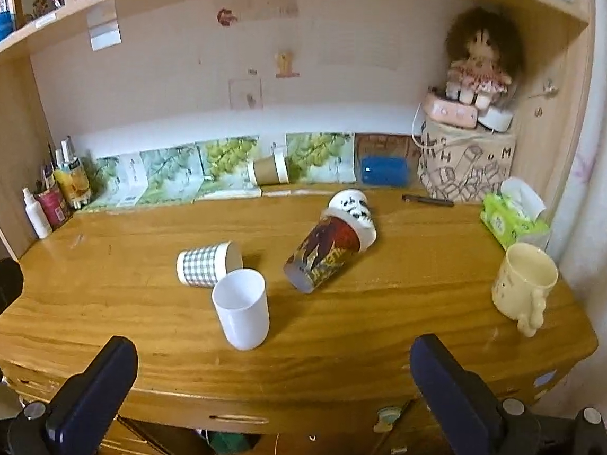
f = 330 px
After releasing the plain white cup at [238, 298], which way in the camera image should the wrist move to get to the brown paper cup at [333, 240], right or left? Right.
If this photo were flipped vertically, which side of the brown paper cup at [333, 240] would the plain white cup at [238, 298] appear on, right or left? Left.
